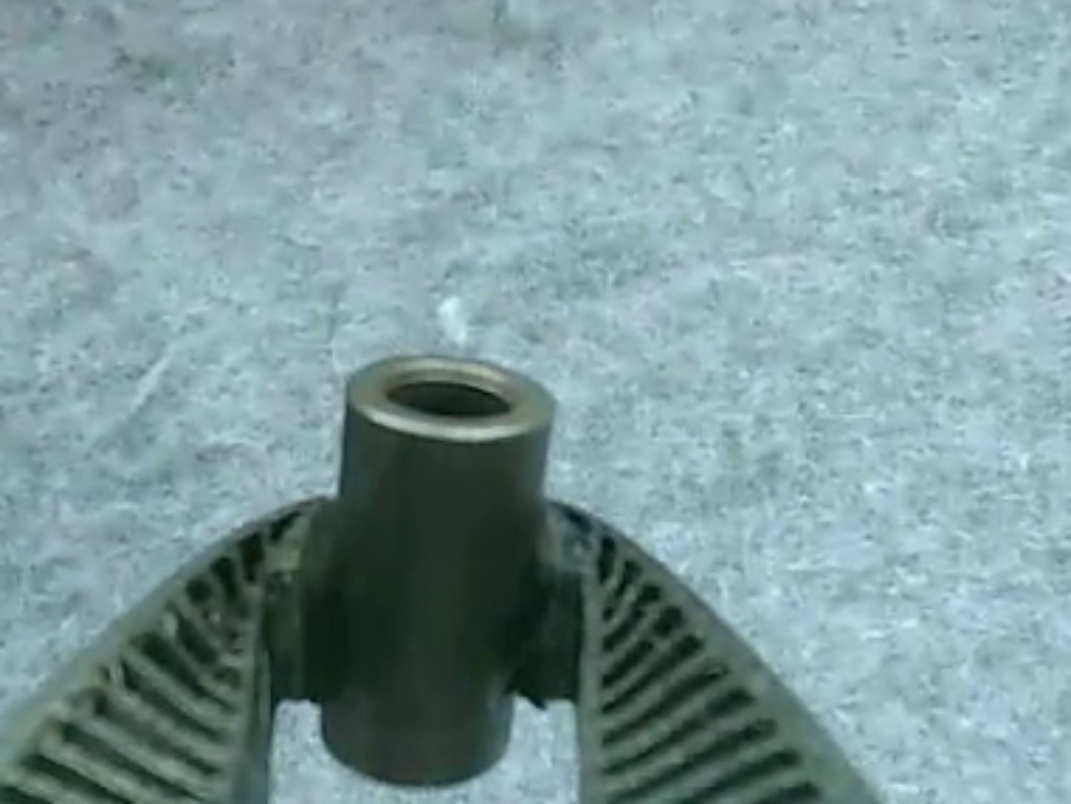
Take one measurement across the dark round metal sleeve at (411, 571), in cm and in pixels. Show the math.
Physical size: about 2.0 cm
Endpoints: (317, 566), (542, 579)
Size in pixels = sqrt((542 - 317)^2 + (579 - 566)^2) = 225 px
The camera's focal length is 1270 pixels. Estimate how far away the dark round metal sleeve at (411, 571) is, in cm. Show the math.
Distance from the camera = focal length * physical size / size in pixels = 1270 * 2.0 / 225 = 11.3 cm
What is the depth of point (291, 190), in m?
0.236
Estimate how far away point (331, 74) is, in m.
0.246
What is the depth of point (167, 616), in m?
0.102
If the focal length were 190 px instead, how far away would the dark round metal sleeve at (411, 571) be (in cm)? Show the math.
Distance from the camera = focal length * physical size / size in pixels = 190 * 2.0 / 225 = 1.7 cm
